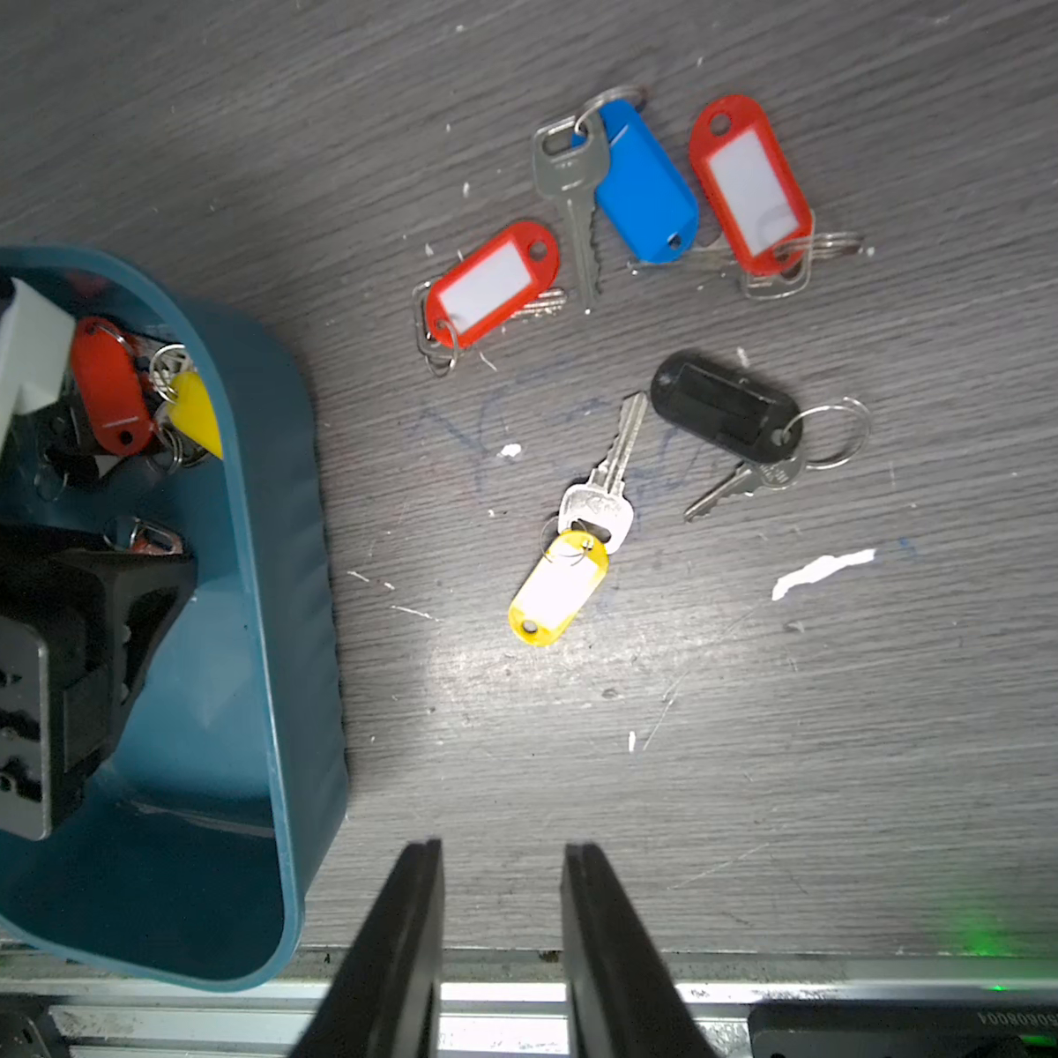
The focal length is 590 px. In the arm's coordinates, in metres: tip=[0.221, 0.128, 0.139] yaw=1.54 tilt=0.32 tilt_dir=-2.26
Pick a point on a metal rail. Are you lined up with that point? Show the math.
Metal rail: pixel (889, 988)
Going straight down, the gripper lands at: (615, 582)
Gap right in the image ~ 0.114 m
Gap up in the image ~ -0.147 m
Image right, in the arm's axes = (cos(yaw), sin(yaw)) = (cos(1.54), sin(1.54)) = (0.031, 1.000)
Image up, in the arm's axes = (-sin(yaw), cos(yaw)) = (-1.000, 0.031)
Move = gap right * image right + gap up * image up = 0.114 * (0.031, 1.000) + (-0.147) * (-1.000, 0.031) = (0.151, 0.109) m
Goal = tip + move = (0.221, 0.128) + (0.151, 0.109) = (0.372, 0.237) m
Length of the move = sqrt(0.151**2 + 0.109**2) = 0.186 m
Lined up (within 0.02 m)? 0.186 >= 0.02, so no
